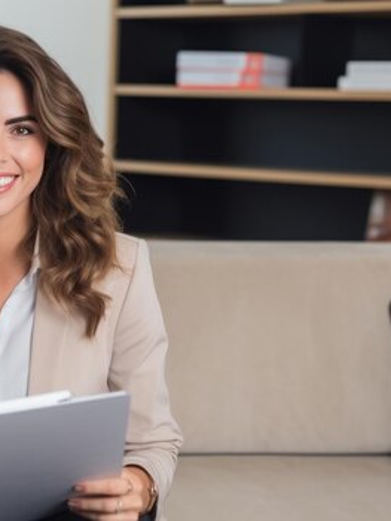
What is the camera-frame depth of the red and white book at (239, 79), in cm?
359.8
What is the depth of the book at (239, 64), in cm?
358.2
